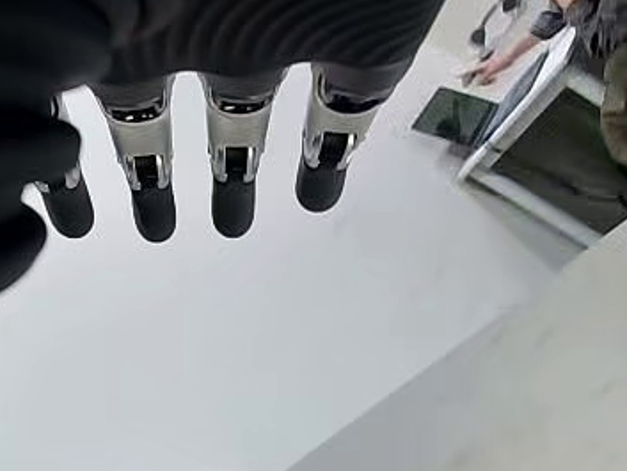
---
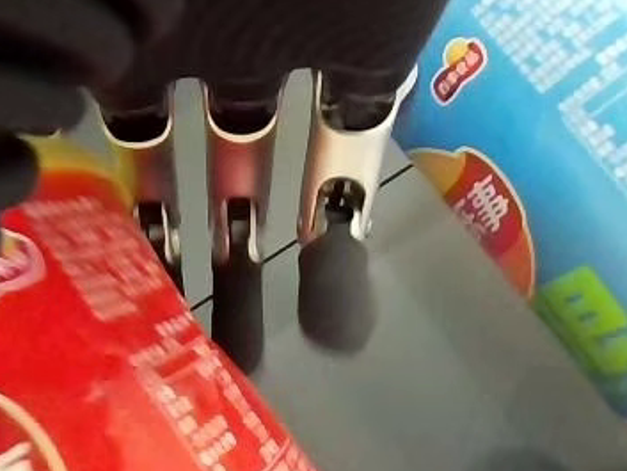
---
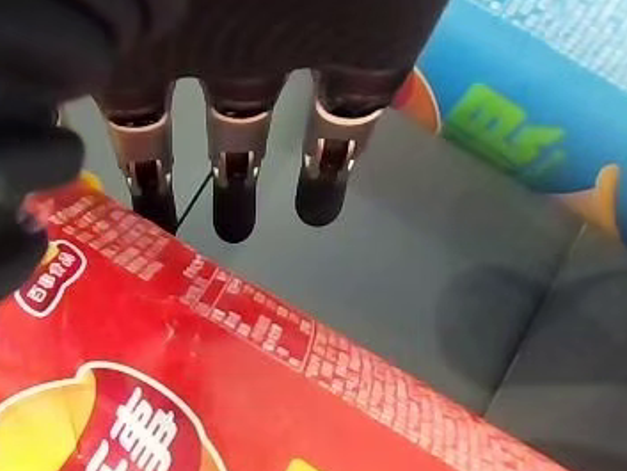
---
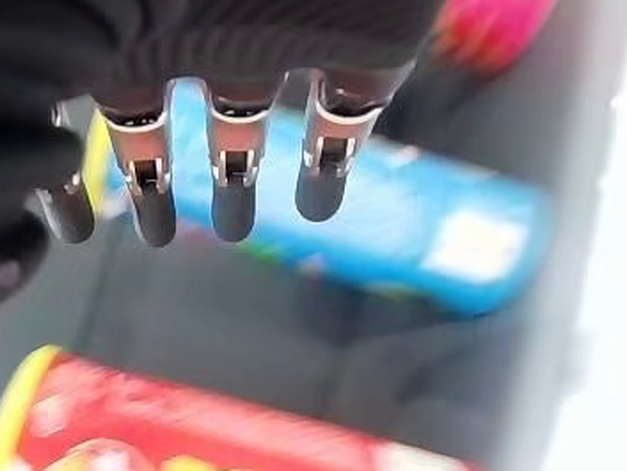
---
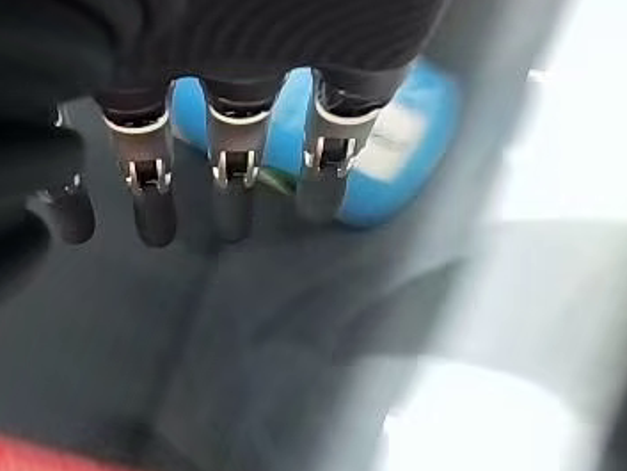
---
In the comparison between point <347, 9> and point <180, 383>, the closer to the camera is point <347, 9>.
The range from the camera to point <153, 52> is 3.0 inches.
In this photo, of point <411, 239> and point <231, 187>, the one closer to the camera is point <231, 187>.
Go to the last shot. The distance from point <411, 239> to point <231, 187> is 3.8 inches.
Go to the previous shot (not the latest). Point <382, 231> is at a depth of 10.3 inches.
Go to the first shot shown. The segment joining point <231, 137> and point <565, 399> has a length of 14.3 inches.
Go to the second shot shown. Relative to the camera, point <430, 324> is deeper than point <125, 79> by 9.4 inches.
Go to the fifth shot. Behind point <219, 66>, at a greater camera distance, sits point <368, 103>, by 1.4 inches.
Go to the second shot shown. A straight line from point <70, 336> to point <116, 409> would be 0.6 inches long.
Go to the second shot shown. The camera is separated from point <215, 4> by 2.8 inches.
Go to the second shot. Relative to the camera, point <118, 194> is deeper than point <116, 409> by 1.3 inches.
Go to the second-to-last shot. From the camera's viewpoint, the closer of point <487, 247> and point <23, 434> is point <23, 434>.
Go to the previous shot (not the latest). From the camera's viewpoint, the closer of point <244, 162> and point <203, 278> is point <244, 162>.
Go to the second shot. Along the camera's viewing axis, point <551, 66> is 5.7 inches out.
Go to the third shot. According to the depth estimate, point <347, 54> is 3.4 inches from the camera.
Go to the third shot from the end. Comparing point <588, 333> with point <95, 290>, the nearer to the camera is point <95, 290>.
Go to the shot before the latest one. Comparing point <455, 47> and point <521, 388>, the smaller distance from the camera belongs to point <521, 388>.
